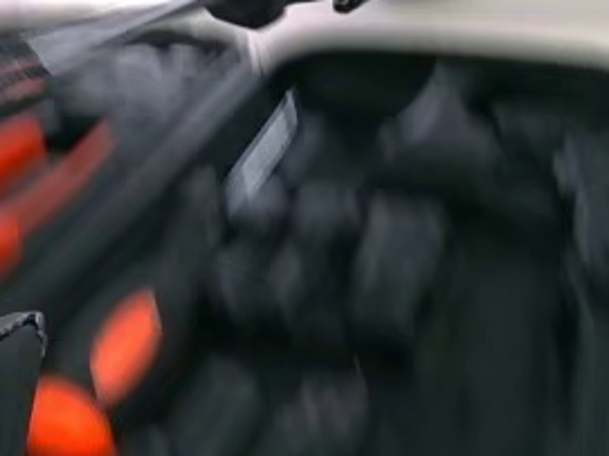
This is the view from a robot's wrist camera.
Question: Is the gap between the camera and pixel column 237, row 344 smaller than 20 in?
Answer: Yes

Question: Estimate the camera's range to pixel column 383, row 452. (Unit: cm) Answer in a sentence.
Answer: Pixel column 383, row 452 has a depth from the camera of 18 cm.

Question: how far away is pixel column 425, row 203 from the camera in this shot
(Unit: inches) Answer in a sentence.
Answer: The camera is separated from pixel column 425, row 203 by 10 in.

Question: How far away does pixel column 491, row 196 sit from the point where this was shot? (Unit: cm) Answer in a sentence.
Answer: The range from the camera to pixel column 491, row 196 is 26 cm.

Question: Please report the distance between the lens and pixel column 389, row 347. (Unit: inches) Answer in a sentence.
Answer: The camera sees pixel column 389, row 347 at a depth of 8 in.

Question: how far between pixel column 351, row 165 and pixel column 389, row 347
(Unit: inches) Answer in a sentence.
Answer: The direct distance between pixel column 351, row 165 and pixel column 389, row 347 works out to 3 in.

